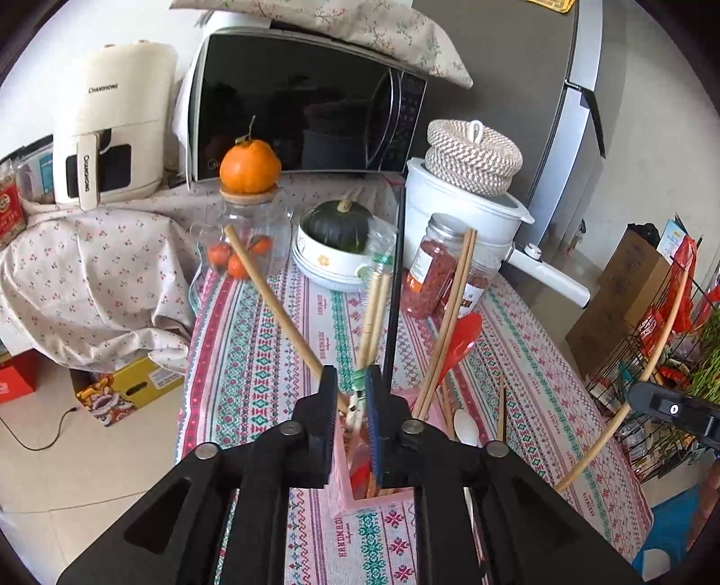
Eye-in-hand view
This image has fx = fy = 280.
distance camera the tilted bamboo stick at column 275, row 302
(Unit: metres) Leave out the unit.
0.123
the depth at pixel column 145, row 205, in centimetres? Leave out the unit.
33.5
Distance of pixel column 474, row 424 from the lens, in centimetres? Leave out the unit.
26.4
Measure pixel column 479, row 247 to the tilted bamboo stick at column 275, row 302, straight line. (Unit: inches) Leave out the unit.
12.9
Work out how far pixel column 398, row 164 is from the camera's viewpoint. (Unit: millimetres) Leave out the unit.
553
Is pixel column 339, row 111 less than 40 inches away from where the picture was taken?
Yep
